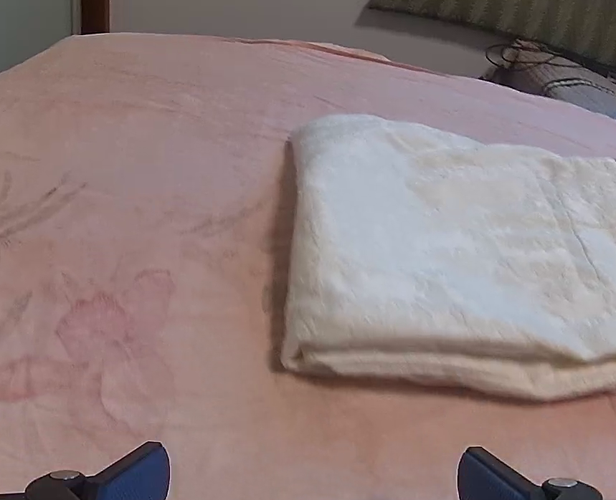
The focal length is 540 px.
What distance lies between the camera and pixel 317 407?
0.213m

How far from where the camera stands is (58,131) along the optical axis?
37.9 centimetres

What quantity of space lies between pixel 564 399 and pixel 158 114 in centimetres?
36.2

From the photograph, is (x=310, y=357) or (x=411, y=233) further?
(x=411, y=233)

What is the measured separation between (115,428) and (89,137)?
0.258m

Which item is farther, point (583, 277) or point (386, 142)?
point (386, 142)

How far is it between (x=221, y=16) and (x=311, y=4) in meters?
0.253

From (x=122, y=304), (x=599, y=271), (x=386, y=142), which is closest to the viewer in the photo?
(x=122, y=304)

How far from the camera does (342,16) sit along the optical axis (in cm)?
137.4

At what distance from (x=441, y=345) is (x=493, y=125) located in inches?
15.60

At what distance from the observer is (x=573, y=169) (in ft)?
1.209

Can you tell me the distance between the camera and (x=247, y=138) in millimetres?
406

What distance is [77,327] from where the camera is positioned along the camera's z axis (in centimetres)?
22.7

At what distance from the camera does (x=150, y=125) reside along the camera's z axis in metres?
0.406

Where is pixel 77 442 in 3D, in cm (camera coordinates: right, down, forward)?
(-8.8, 7.0, 18.0)

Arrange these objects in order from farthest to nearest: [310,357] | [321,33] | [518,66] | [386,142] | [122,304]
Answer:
[321,33] → [518,66] → [386,142] → [122,304] → [310,357]

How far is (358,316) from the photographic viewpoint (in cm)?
21.3

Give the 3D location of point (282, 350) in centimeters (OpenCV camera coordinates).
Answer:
(-1.1, 4.2, 22.2)

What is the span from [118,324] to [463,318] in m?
0.152

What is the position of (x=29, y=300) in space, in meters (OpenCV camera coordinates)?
(-0.135, 0.021, 0.235)

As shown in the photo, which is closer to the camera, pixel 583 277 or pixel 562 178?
pixel 583 277

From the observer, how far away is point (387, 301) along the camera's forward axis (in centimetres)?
21.9

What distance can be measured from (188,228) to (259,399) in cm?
12.4
